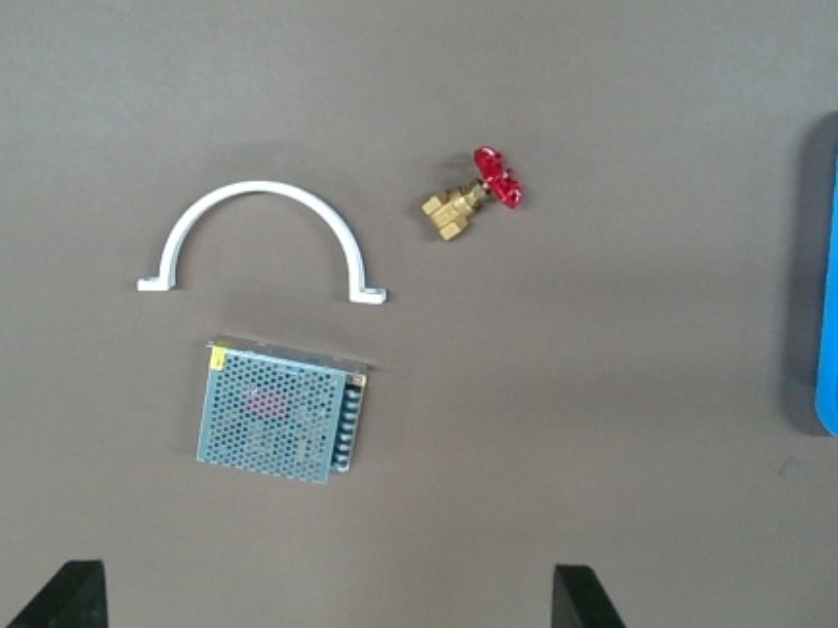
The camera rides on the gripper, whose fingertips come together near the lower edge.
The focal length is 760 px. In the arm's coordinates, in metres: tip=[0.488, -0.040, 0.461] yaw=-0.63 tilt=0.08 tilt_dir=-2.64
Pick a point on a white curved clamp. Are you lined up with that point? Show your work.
White curved clamp: pixel (363, 293)
Where the gripper would land: (384, 303)
Offset right in the picture ≈ -0.016 m
Offset up in the picture ≈ 0.012 m
Picture right, in the arm's axes = (cos(yaw), sin(yaw)) = (cos(-0.63), sin(-0.63)) = (0.808, -0.589)
Picture up, in the arm's axes = (-sin(yaw), cos(yaw)) = (0.589, 0.808)
Move = offset right * picture right + offset up * picture up = -0.016 * (0.808, -0.589) + 0.012 * (0.589, 0.808) = (-0.006, 0.019) m
New position = tip + move = (0.488, -0.040) + (-0.006, 0.019) = (0.482, -0.021) m
Length of the move = sqrt((-0.006)^2 + 0.019^2) = 0.01992 m
Lined up (within 0.02 m)? 0.01992 < 0.02, so yes
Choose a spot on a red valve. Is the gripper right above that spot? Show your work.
Red valve: pixel (497, 176)
Where the gripper would land: (384, 303)
Offset right in the picture ≈ 0.088 m
Offset up in the picture ≈ 0.100 m
Picture right, in the arm's axes = (cos(yaw), sin(yaw)) = (cos(-0.63), sin(-0.63)) = (0.808, -0.589)
Picture up, in the arm's axes = (-sin(yaw), cos(yaw)) = (0.589, 0.808)
Move = offset right * picture right + offset up * picture up = 0.088 * (0.808, -0.589) + 0.100 * (0.589, 0.808) = (0.130, 0.029) m
New position = tip + move = (0.488, -0.040) + (0.130, 0.029) = (0.618, -0.011) m
Length of the move = sqrt(0.130^2 + 0.029^2) = 0.133 m
Lined up (within 0.02 m)? 0.133 >= 0.02, so no
